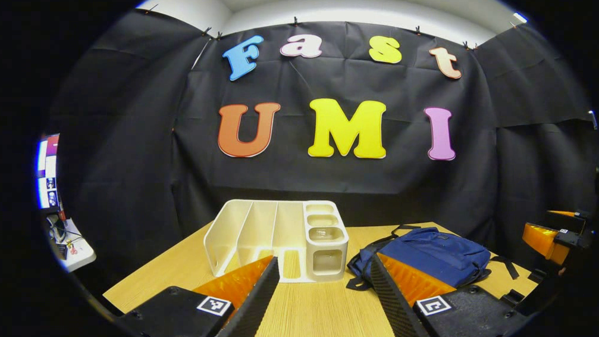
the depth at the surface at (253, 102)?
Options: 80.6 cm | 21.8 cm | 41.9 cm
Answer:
80.6 cm
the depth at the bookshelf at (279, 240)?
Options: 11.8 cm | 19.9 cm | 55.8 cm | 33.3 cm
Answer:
55.8 cm
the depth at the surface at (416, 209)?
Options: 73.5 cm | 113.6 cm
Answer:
73.5 cm
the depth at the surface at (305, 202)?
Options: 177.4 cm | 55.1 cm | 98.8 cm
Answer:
55.1 cm
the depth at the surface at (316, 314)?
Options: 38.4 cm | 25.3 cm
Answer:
25.3 cm
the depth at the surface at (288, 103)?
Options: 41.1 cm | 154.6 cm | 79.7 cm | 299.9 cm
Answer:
79.7 cm
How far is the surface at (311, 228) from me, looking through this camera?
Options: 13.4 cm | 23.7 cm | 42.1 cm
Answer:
42.1 cm
